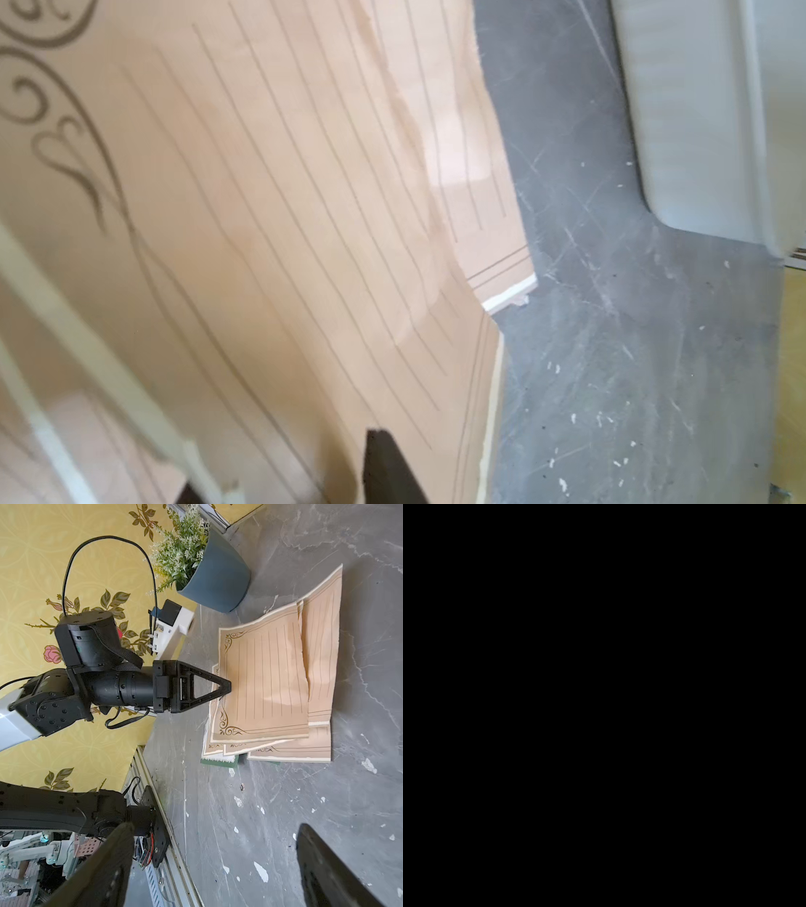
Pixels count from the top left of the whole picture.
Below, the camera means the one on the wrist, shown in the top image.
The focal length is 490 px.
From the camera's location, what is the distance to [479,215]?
215 mm

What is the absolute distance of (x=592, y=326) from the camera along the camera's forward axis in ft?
1.074

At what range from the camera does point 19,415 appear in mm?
88

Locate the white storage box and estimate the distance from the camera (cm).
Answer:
[709,10], 26.5 cm

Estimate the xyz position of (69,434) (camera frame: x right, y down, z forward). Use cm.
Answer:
(-7.0, 3.7, 9.5)

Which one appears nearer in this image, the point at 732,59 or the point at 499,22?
the point at 499,22

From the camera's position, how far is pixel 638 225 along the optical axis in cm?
35.8

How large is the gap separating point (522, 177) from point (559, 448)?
0.150 meters

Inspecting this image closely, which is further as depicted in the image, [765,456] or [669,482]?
[765,456]

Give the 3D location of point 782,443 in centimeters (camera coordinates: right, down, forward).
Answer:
(42.8, 20.0, 72.0)

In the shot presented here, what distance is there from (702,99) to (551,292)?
4.90 inches

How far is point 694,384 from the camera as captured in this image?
0.463m

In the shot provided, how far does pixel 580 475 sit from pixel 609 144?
0.604ft

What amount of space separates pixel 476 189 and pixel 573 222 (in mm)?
113

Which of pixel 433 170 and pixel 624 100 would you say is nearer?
pixel 433 170

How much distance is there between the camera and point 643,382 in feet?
1.276

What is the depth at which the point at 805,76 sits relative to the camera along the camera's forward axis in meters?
0.387

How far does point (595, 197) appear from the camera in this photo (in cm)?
31.2
